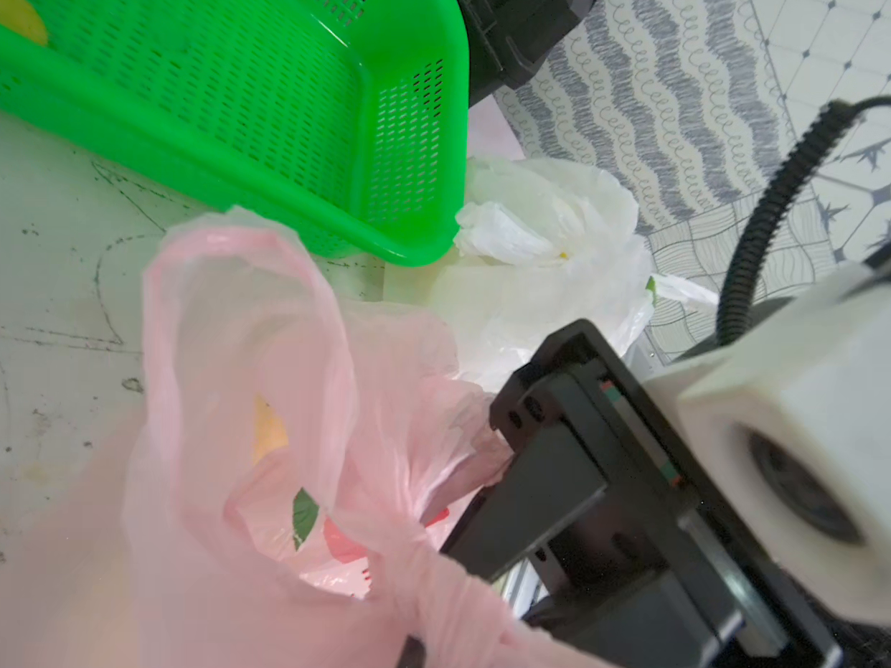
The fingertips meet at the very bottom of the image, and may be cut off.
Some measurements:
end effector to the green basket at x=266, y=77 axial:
36.5 cm
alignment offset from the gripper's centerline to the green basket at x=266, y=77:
14.0 cm to the left / 10.9 cm up
